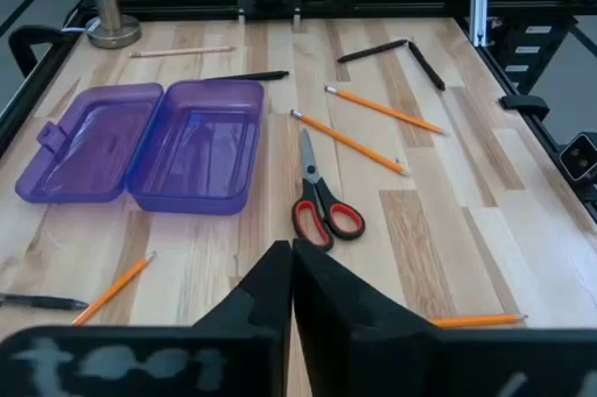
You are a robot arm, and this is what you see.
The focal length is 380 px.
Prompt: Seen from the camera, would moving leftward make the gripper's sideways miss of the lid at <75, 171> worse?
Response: No

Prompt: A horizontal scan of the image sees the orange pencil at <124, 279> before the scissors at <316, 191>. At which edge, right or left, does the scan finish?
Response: Right

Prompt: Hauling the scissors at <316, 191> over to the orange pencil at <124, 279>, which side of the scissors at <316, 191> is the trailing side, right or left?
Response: Right

